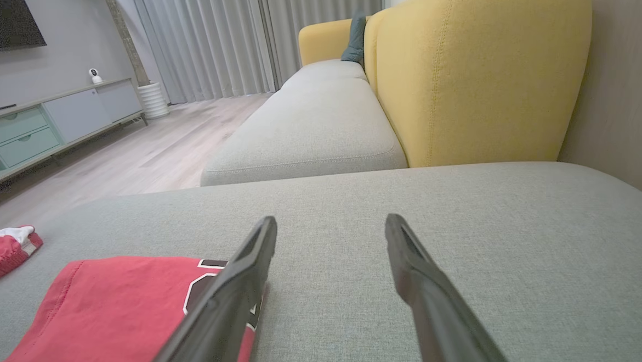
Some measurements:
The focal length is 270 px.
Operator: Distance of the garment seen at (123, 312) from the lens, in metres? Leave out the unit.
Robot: 0.233
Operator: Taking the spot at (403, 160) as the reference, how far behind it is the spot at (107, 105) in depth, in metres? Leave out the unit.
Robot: 1.796
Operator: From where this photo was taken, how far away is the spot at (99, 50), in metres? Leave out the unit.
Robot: 2.834
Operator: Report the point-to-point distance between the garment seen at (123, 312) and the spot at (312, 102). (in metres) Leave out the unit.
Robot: 0.974
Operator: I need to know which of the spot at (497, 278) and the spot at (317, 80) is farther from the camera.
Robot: spot at (317, 80)
